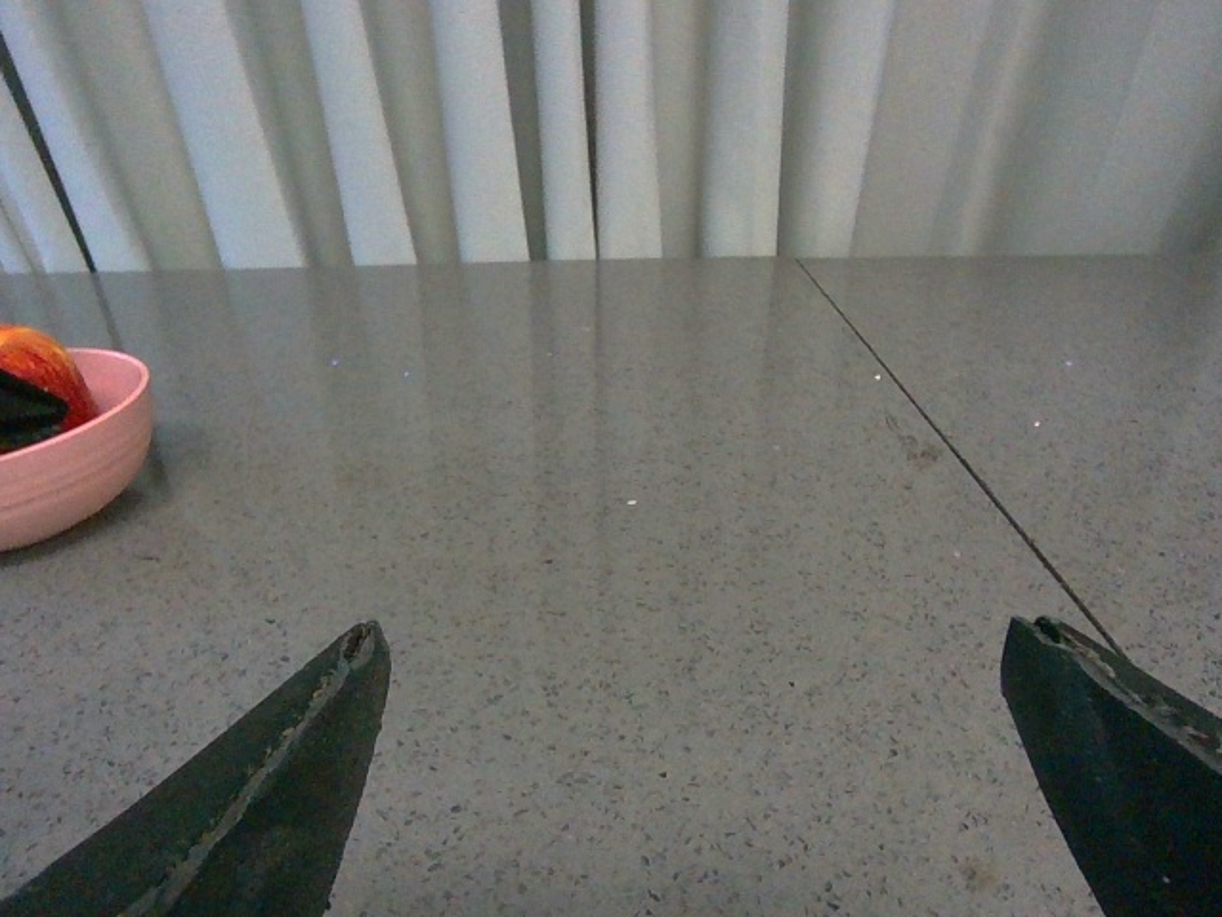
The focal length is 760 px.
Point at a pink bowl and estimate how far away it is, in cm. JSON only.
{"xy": [58, 482], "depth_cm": 29.6}
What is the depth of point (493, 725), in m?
0.24
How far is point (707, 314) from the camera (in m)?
0.58
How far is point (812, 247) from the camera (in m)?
0.73
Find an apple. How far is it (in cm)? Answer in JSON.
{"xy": [35, 358], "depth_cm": 33.1}
